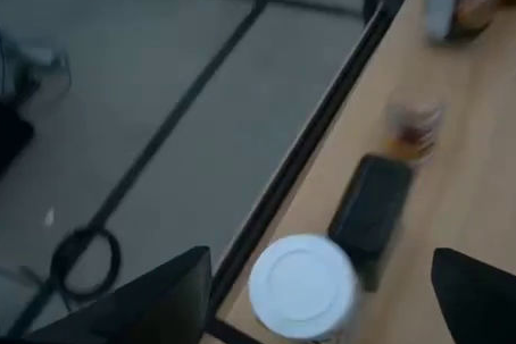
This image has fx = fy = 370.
For my lab report, what is the width of the white-lidded jar located at x=304, y=283 in inches? Round it. -> ~2 inches
